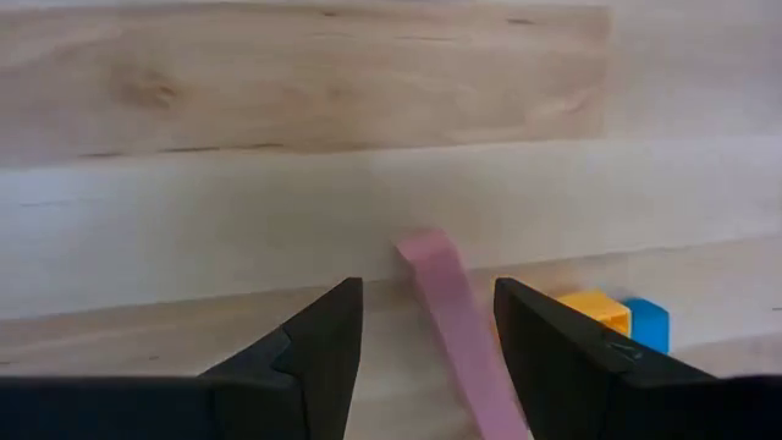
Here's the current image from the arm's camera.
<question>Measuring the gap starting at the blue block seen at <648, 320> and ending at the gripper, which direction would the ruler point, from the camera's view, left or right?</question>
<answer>Left</answer>
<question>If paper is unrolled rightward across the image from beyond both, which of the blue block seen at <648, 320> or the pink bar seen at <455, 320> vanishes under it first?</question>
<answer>The pink bar</answer>
